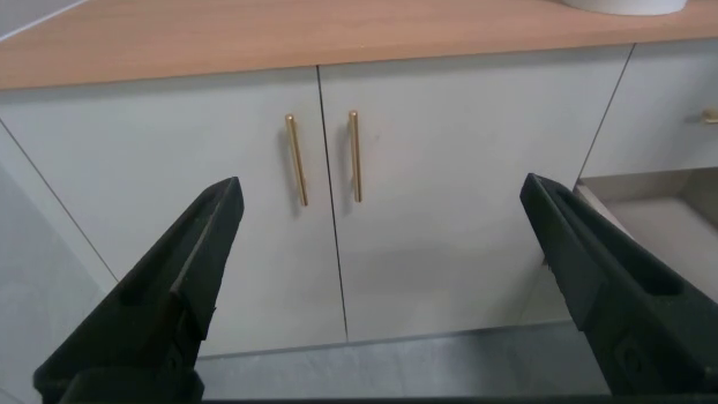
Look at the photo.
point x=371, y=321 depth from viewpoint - 82.5 centimetres
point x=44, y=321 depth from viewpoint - 54.6 centimetres
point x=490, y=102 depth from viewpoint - 51.0 centimetres
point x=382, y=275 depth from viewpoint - 72.5 centimetres
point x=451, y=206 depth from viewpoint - 62.8 centimetres
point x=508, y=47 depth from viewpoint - 45.2 centimetres
